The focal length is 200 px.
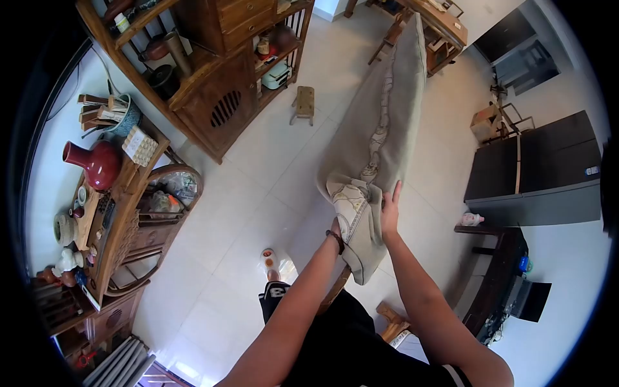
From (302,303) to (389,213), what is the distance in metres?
0.350

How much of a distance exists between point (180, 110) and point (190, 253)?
1133mm

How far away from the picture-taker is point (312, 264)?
44.9cm

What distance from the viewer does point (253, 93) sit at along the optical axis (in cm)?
105.9

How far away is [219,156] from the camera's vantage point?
4.130 ft

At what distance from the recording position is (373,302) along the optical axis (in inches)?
57.77

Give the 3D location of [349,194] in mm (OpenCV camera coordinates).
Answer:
(109, 16, 603)

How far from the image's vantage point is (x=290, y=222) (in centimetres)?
140.1

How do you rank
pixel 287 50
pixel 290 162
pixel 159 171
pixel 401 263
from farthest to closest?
pixel 290 162
pixel 287 50
pixel 159 171
pixel 401 263

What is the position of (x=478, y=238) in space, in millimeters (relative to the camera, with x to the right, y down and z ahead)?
(1712, 518, 1484)

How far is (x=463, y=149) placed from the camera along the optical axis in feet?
5.644

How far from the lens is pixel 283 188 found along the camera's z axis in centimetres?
145.1

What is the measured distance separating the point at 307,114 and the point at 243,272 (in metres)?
1.211

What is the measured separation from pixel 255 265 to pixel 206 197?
24.32 inches

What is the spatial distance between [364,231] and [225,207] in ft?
3.798

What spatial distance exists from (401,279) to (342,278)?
18.9cm

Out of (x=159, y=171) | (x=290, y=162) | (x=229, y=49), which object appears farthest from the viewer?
(x=290, y=162)

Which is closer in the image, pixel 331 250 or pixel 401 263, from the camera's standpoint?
pixel 401 263

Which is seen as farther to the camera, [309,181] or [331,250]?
[309,181]

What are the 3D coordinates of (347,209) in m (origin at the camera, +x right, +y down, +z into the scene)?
(0.092, 0.057, 0.544)

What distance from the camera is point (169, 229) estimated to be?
110.7 cm

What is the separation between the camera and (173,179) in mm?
1091
